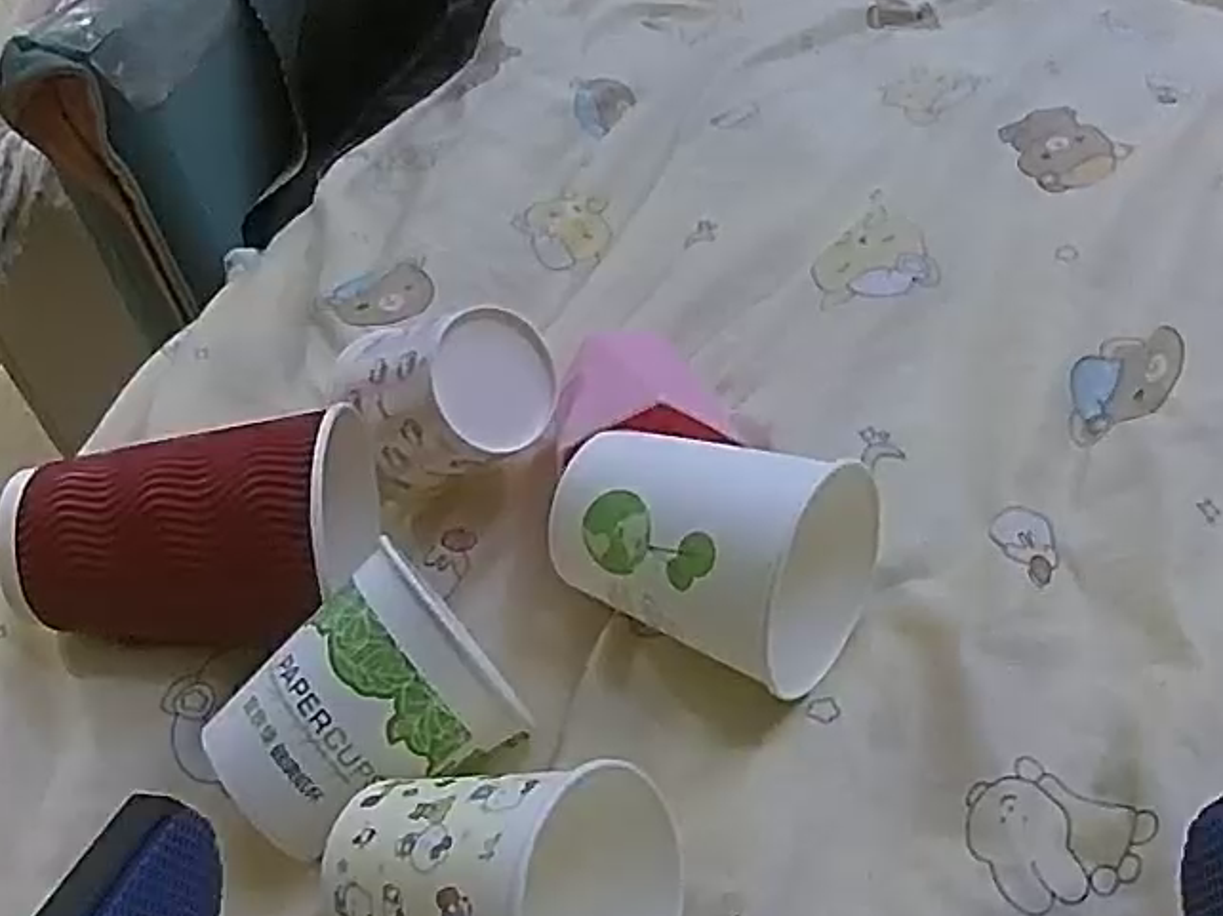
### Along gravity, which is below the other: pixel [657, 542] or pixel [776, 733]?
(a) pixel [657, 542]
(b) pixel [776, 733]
b

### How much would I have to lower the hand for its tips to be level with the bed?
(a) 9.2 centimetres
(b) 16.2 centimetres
b

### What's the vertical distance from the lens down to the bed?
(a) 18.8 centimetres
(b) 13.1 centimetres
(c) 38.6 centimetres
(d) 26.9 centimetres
d

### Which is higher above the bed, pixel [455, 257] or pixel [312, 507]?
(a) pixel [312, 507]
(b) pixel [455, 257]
a

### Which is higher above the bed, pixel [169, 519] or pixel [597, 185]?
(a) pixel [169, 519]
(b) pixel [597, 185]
a

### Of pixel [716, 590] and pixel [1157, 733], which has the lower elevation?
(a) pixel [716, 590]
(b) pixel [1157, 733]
b

